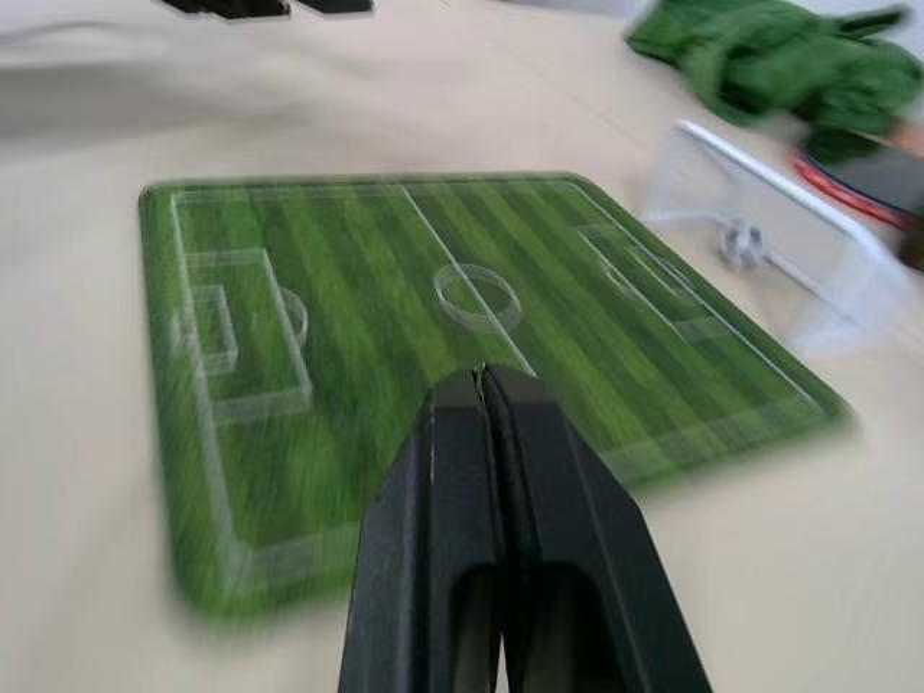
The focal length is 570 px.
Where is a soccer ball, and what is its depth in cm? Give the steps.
Location: (742, 246)
Edge pixels: (720, 251), (763, 238)
Apparent size = sqrt((763 - 720)^2 + (251 - 238)^2) = 45 px
Real size: about 2.3 cm
Distance = focal length * real size / apparent size = 570 * 2.3 / 45 = 29.1 cm
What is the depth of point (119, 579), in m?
0.121
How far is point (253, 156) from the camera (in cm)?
28.3
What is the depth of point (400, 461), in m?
0.069
